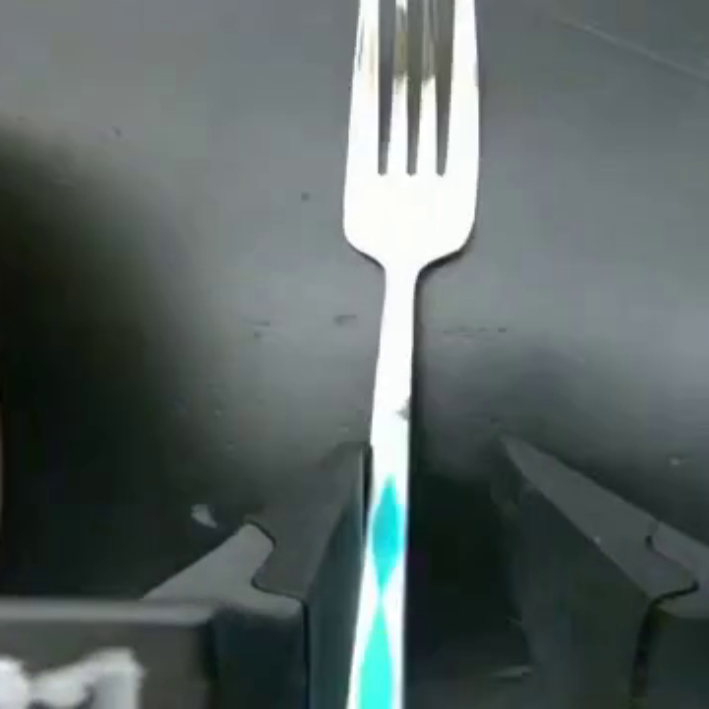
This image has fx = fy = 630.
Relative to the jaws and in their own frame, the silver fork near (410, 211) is 0cm left, 4cm up and 2cm forward.
